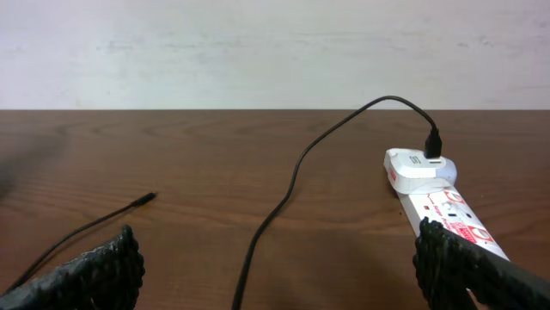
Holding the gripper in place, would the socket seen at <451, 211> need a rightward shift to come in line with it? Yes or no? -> no
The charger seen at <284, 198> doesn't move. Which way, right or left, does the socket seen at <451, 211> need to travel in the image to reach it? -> left
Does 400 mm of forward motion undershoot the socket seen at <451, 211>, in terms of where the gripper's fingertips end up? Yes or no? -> no
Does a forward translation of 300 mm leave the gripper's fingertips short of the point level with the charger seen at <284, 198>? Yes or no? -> no
